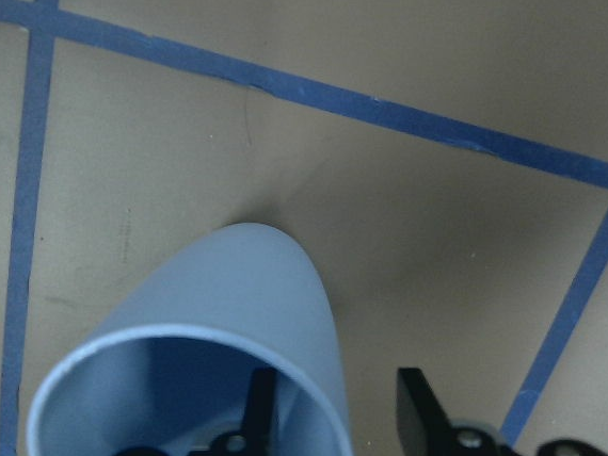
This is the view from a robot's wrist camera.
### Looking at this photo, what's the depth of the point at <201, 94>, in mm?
191 millimeters or so.

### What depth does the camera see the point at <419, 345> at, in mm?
Looks like 222 millimeters.

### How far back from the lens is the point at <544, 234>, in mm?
202 millimeters.

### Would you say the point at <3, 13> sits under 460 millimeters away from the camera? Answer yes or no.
Yes

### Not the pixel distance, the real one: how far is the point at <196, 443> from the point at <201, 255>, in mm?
Estimated: 53 millimeters.

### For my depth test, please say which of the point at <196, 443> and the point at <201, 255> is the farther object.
I think the point at <201, 255>.

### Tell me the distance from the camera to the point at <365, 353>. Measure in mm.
Depth: 225 millimeters.

